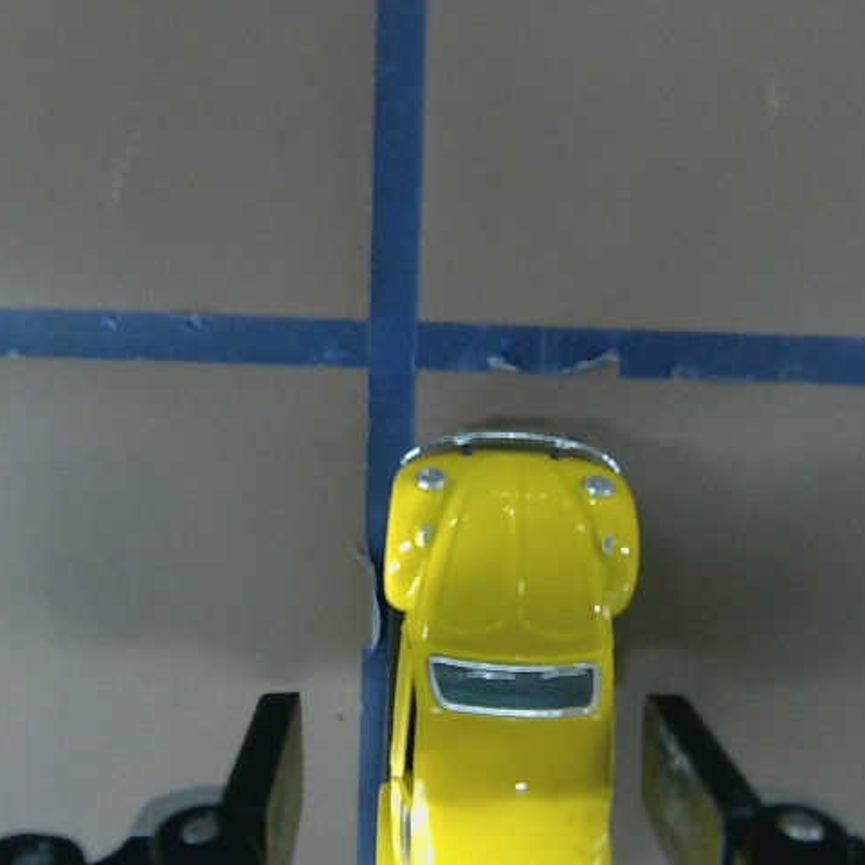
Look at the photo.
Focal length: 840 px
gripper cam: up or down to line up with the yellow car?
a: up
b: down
a: up
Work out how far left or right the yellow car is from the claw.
0.007 m right.
